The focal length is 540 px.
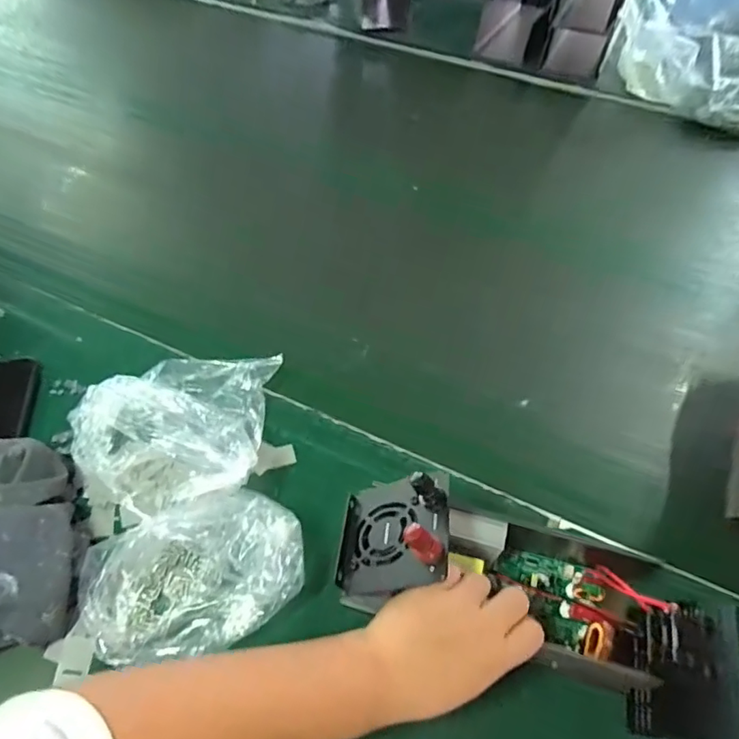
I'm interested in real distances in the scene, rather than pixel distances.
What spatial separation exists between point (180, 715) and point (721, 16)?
1.252 m

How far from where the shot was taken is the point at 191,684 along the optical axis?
311 millimetres

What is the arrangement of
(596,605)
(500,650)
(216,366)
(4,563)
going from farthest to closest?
(216,366)
(596,605)
(4,563)
(500,650)

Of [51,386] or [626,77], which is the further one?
[626,77]

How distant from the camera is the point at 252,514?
451mm

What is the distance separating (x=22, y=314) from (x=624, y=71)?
1.042 metres

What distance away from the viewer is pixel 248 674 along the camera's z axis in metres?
0.325

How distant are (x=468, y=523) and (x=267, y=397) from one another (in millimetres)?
269

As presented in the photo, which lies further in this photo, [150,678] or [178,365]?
[178,365]

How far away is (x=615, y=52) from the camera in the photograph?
105.9 cm

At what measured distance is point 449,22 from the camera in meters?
1.208

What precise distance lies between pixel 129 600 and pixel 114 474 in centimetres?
12.5

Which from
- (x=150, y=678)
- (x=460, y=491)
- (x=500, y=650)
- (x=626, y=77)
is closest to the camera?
(x=150, y=678)

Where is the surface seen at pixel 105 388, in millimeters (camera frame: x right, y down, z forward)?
(-257, 23, 509)

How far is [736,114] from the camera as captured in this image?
38.44 inches

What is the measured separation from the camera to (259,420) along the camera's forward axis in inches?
21.93

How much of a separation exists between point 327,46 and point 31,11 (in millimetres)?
605

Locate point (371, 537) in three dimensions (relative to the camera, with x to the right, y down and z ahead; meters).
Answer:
(0.001, 0.138, 0.417)

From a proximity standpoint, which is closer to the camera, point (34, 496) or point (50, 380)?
point (34, 496)

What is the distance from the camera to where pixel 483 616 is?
36.3 centimetres

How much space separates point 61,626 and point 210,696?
0.184 meters

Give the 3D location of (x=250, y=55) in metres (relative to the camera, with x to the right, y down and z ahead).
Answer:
(-0.237, -0.593, 1.147)

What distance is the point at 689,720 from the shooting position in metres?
0.416
